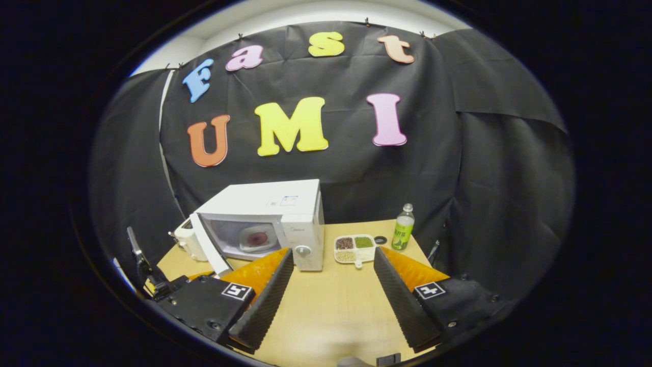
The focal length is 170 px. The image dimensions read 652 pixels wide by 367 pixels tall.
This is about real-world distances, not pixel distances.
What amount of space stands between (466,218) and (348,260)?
28.17 inches

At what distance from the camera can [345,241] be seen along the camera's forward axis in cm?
62.0

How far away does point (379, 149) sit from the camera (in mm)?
778

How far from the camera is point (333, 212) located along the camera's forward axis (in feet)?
3.037

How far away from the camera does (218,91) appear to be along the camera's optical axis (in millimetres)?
628

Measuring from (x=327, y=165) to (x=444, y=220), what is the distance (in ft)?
2.877

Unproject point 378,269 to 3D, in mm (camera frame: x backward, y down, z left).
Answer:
(-124, 83, -45)

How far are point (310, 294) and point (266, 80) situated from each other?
3.555ft

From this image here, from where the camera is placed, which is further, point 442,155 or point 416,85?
point 442,155

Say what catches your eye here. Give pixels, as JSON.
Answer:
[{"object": "microwave oven", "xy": [268, 225]}]

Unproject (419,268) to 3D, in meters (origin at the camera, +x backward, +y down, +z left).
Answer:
(-0.093, 0.068, -0.068)

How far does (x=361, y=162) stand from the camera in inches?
31.90

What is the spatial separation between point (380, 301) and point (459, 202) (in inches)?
30.43

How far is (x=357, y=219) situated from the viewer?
93.7cm

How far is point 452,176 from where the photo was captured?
73.4 cm

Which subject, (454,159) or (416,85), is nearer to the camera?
(416,85)

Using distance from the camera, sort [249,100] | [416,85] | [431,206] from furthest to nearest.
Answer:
[431,206], [249,100], [416,85]

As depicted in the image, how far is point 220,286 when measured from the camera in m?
0.061
